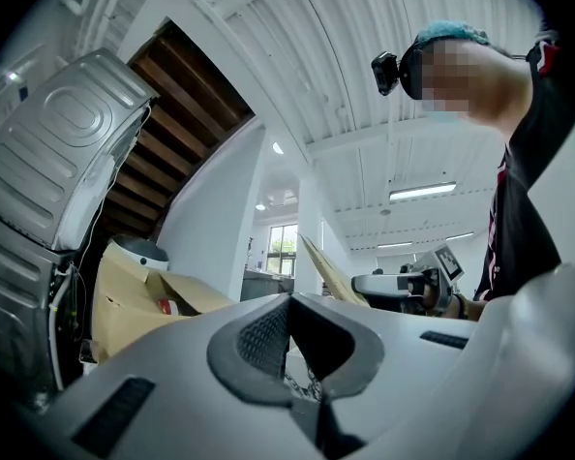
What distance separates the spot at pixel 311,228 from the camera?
1.625 m
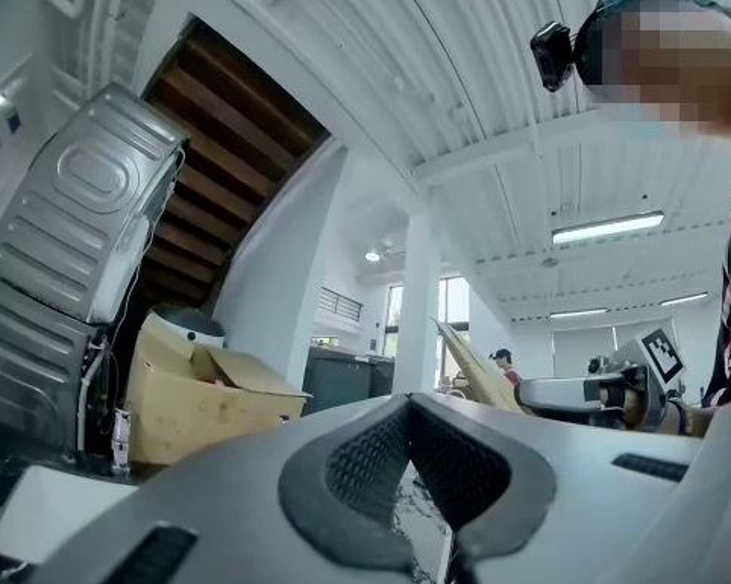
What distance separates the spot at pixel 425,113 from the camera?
1.334 m
